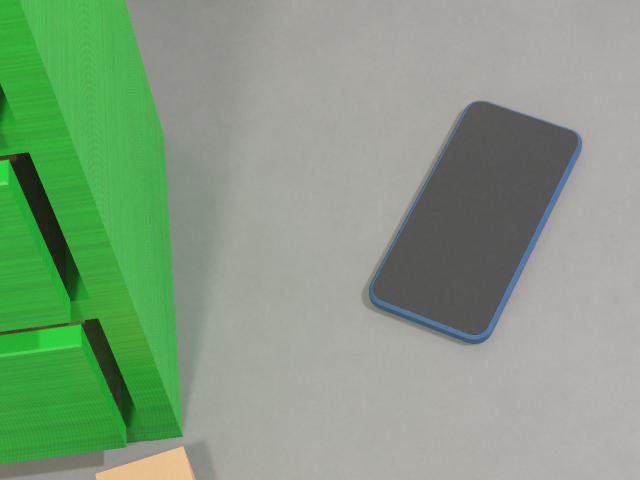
In this image, the depth of point <523, 158> is roughly 0.919 m.
The actual distance between point <523, 158> and the phone at <476, 221> is close to 0.051 m.
Point <65, 443> and point <394, 300> sit about 0.194 m from each other.
The phone at <476, 221> has a depth from the camera of 0.899 m.
From the lens, point <180, 326> is about 0.890 m away.
The distance of point <157, 212> from point <499, 247> is about 0.190 m.
Point <394, 300> appears at a camera distance of 0.877 m.
